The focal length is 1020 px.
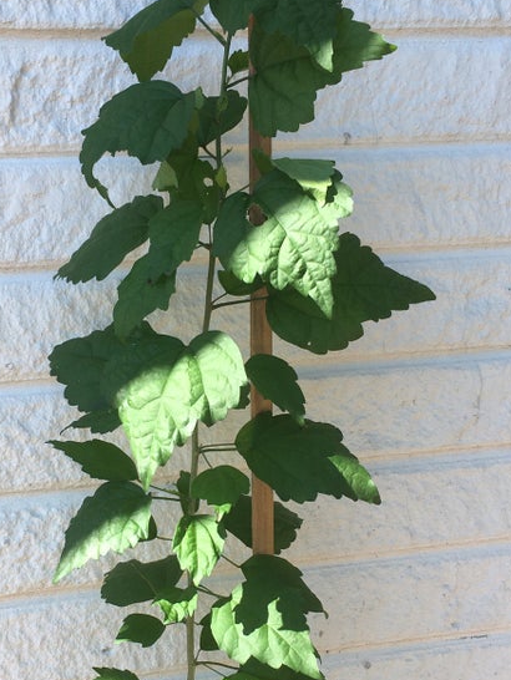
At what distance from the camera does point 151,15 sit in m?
1.11

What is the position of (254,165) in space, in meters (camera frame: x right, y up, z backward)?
(0.00, 0.20, -1.17)

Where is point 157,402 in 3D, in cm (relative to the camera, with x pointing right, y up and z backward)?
(-10, -6, -103)

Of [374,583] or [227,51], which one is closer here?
[227,51]

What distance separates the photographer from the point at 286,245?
40.2 inches

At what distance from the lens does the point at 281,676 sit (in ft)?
4.08

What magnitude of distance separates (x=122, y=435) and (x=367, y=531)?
0.41m

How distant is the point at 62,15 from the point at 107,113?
0.33m

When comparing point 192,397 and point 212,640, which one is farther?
point 212,640

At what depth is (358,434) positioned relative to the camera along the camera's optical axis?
5.04ft

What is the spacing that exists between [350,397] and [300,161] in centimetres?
53

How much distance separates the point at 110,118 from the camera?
3.58 ft

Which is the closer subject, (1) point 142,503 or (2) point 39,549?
(1) point 142,503

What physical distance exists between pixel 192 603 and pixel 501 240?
745mm

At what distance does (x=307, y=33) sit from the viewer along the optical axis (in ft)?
3.29

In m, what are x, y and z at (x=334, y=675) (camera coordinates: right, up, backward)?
(0.12, -0.52, -1.57)

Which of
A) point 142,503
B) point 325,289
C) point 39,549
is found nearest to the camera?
point 325,289

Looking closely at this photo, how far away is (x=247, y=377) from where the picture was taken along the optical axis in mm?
1101

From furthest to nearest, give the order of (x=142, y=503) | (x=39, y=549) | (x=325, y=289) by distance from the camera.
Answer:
(x=39, y=549) > (x=142, y=503) > (x=325, y=289)

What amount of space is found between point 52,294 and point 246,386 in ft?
1.46

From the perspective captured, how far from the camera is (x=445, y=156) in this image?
5.03 ft

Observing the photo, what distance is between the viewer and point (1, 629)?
1.42m

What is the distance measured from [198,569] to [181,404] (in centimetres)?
21
